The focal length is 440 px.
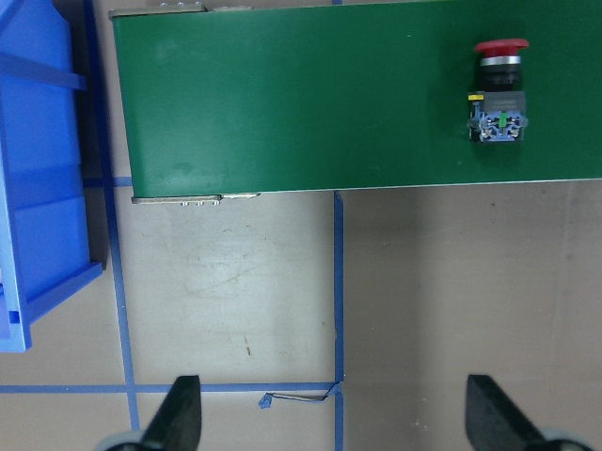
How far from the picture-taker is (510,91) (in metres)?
0.35

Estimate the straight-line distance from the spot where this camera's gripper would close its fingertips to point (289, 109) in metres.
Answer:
0.27

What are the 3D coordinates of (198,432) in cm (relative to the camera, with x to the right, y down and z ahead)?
(-3.4, 6.7, 14.3)

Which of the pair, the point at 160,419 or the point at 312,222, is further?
the point at 312,222

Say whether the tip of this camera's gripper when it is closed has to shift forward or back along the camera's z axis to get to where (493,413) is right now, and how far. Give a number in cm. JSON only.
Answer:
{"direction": "back", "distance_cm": 3.6}

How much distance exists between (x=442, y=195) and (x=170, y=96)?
0.28 meters

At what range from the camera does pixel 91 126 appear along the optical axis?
44.3cm

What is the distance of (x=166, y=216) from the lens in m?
0.46

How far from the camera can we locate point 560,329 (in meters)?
0.48

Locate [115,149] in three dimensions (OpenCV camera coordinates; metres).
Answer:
(-0.193, -0.079, 0.447)

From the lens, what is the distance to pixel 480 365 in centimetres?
49.1

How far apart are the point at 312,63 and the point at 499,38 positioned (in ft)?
0.51

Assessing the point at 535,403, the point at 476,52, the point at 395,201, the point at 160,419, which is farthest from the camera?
the point at 535,403

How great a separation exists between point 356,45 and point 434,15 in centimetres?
6.6

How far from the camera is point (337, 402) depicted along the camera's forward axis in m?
0.50

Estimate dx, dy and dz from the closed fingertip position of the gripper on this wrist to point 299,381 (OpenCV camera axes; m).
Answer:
(-0.017, 0.119, 0.337)

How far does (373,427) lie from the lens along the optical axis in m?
0.51

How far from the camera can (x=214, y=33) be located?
36.0 cm

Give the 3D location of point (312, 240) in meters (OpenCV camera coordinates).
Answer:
(0.010, 0.014, 0.464)

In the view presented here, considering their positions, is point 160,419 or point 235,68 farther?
point 235,68

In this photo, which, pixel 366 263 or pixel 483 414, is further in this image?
pixel 366 263

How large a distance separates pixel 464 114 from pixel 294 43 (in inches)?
6.08

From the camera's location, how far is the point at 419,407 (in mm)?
502

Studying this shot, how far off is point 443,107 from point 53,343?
479 mm

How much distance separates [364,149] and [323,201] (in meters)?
0.09

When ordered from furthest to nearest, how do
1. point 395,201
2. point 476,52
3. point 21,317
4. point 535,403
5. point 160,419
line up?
point 535,403
point 395,201
point 476,52
point 21,317
point 160,419

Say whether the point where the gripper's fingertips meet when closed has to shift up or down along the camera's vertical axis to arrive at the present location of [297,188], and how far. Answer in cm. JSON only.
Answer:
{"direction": "up", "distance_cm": 9.2}
